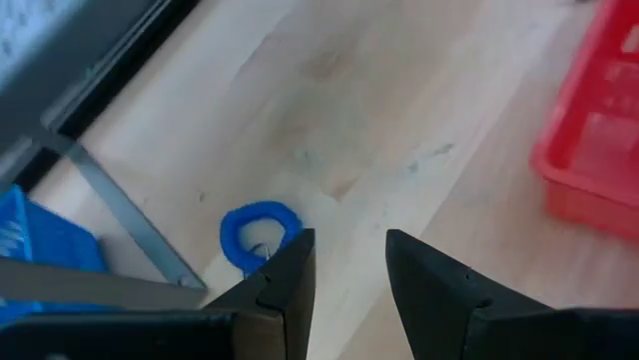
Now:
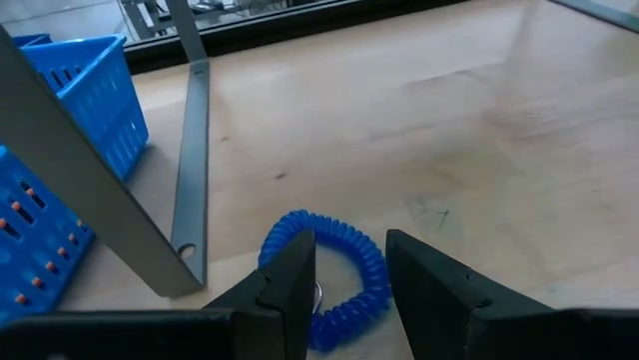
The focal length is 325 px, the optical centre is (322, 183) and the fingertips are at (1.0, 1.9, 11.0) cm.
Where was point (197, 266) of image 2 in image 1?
[195, 283]
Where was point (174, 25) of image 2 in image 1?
[28, 137]
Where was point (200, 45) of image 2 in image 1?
[61, 137]
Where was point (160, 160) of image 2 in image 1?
[115, 243]
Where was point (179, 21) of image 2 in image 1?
[31, 132]
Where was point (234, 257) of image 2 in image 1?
[212, 262]
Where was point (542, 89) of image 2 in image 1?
[324, 23]
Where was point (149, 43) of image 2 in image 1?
[20, 167]
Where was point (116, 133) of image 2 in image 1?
[75, 250]
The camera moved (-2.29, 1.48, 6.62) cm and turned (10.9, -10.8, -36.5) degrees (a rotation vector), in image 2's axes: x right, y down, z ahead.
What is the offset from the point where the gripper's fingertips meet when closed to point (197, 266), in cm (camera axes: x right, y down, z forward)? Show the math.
Same point in image 1: (195, 283)
Lens distortion: small
Corrected for the turn = (195, 283) rotated by (-10.9, 10.8, 36.5) degrees = (201, 263)
Disparity in x = 201 - 197 = 4 px, too small to triangulate
Estimated depth ≈ 12.3 cm
Right of the camera = (x - centre x) · depth / focal length = (197 - 322) · 12.3 / 325 = -4.7 cm
Down from the camera = (y - centre y) · depth / focal length = (266 - 183) · 12.3 / 325 = 3.1 cm
From the fingertips = (right, down, depth) - fingertips = (-4.7, 3.1, 12.3) - (1.0, 1.9, 11.0) = (-5.7, 1.2, 1.3) cm
Would the fingertips close on that exact spot? no
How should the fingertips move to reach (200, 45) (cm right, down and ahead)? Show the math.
Same point in image 1: (61, 137)
Lens distortion: small
Corrected for the turn = (61, 137) rotated by (-10.9, 10.8, 36.5) degrees = (202, 89)
Disparity in y = 89 - 45 = 44 px
Pixels from centre = 89 - 183 = -94 px
Depth = (focal length · move down - pixels from centre · move ahead) / disparity = (325 · 1.48 - (-94) · 6.62) / 44 = (481 - (-622.28)) / 44 = 1103.28 / 44 = 25.1 cm
Right of the camera = (x - centre x) · depth / focal length = (200 - 322) · 25.1 / 325 = -9.4 cm
Down from the camera = (y - centre y) · depth / focal length = (45 - 183) · 25.1 / 325 = -10.7 cm
From the fingertips = (right, down, depth) - fingertips = (-9.4, -10.7, 25.1) - (1.0, 1.9, 11.0) = (-10.4, -12.6, 14.1) cm
Would the fingertips close on that exact spot? no
